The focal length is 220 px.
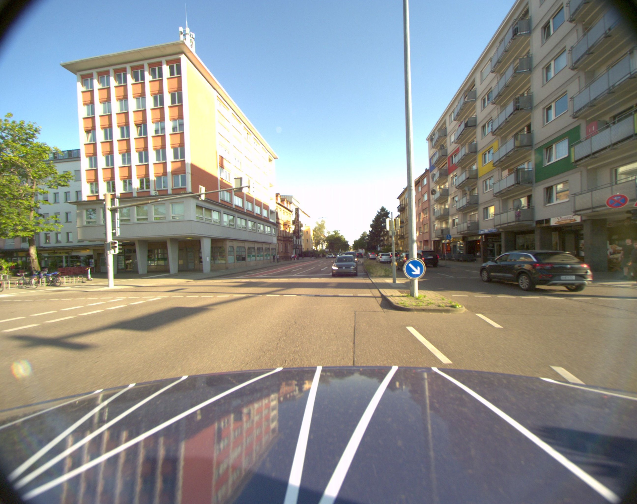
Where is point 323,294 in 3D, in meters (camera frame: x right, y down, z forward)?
(0.16, 1.66, 9.30)

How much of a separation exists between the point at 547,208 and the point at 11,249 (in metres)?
63.7

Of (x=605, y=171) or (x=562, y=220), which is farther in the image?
(x=562, y=220)

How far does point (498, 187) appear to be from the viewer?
19.7 m

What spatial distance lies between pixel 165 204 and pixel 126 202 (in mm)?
4440

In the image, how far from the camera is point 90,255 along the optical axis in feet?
107

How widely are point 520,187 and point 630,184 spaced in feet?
24.2

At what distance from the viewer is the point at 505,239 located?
20.4 m

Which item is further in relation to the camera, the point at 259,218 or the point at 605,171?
the point at 259,218

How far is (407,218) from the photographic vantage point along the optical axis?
182 ft

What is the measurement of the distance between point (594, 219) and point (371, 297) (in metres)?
14.6

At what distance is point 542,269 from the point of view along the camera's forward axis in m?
7.81

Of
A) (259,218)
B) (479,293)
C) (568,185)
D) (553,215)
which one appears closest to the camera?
(479,293)

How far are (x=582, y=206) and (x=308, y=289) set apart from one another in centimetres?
1595

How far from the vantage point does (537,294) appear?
800 cm

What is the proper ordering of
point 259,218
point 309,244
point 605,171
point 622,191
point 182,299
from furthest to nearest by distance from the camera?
1. point 309,244
2. point 259,218
3. point 605,171
4. point 622,191
5. point 182,299

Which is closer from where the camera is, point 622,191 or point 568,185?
point 622,191

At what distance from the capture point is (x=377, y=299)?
8118 millimetres

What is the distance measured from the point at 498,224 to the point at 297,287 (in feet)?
63.1

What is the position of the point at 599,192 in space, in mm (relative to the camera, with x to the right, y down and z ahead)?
(14298, -3157, 11448)

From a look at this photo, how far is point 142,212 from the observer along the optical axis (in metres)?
23.5

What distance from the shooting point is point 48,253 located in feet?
110

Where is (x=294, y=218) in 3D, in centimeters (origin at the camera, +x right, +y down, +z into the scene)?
(-707, -1011, 6331)
